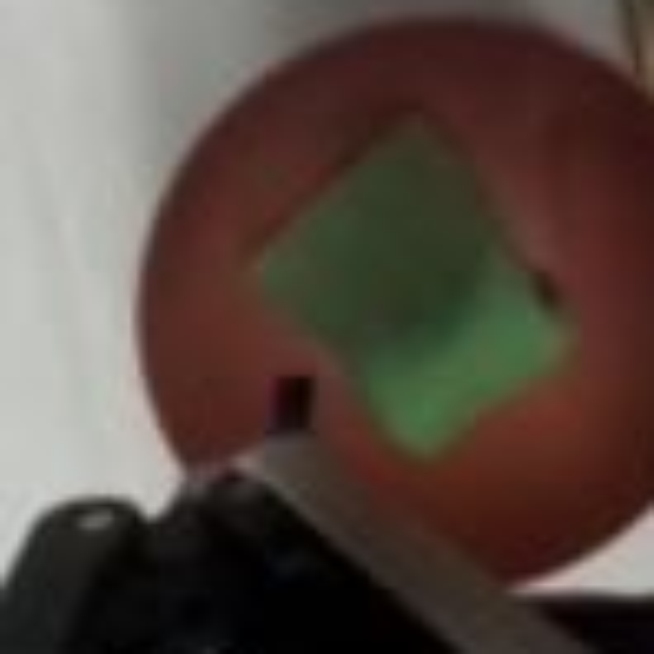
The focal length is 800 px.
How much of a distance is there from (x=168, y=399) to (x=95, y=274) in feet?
0.236

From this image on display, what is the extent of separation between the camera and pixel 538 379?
28.2 centimetres

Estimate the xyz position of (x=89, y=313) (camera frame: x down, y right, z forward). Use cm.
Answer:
(-0.5, -8.4, 29.0)

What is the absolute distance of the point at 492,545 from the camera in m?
0.263

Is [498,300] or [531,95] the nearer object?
[531,95]

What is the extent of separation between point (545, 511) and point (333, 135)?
0.141m

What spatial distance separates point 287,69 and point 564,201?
110 millimetres

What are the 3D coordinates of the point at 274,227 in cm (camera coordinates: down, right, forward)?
(-3.4, -1.7, 26.8)

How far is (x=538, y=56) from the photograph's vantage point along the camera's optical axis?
21.1 cm

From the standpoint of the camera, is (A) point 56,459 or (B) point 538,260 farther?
(A) point 56,459

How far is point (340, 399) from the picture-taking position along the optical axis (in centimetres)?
28.7

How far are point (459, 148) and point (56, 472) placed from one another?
18.9 cm

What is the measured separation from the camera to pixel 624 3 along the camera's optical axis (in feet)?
0.834

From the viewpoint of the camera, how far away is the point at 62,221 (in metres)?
0.280

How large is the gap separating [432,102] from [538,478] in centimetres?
13.1

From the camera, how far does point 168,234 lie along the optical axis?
0.740ft

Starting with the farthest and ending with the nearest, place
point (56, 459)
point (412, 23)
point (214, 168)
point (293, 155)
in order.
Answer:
point (56, 459) > point (293, 155) > point (214, 168) > point (412, 23)

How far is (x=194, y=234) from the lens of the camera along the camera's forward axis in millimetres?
237

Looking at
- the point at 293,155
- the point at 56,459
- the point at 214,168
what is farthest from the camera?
the point at 56,459

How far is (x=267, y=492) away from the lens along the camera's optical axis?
0.340 feet

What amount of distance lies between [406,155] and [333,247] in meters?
0.039

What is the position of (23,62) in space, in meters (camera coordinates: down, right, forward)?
(-0.088, -0.100, 0.266)

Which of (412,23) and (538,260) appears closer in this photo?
(412,23)
